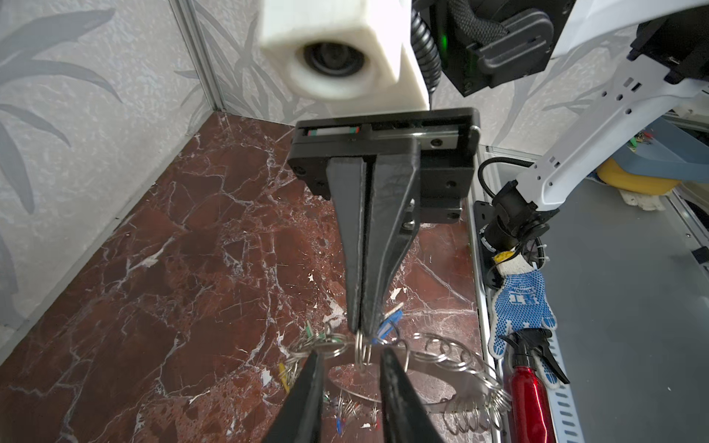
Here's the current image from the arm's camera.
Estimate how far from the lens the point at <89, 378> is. It's 0.353 meters away.
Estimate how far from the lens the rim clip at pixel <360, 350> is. It's 0.117 meters away.
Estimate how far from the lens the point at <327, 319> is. It's 0.425 meters away.
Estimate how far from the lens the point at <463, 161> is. It's 0.132 meters away.
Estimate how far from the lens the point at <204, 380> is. It's 0.363 meters away.
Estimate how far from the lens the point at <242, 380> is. It's 0.367 meters away.
